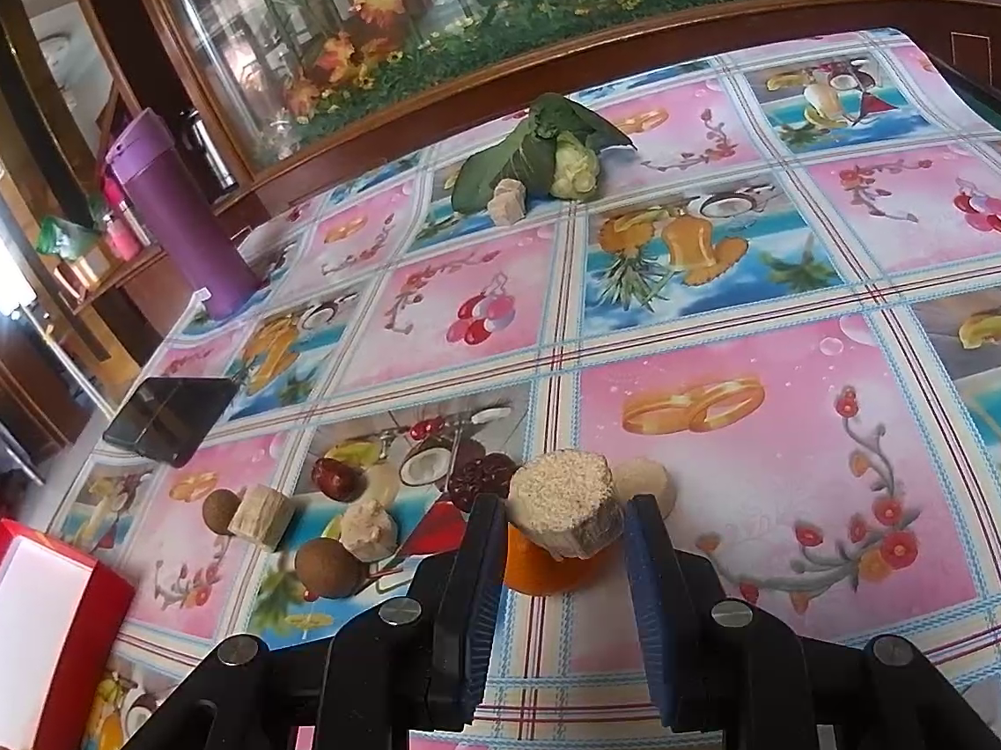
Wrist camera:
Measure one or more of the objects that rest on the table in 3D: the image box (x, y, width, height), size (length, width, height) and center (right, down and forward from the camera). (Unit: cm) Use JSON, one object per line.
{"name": "brown round fruit", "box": [294, 538, 74, 61], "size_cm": [2.6, 1.7, 2.0], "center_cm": [-6.6, 7.6, 19.3]}

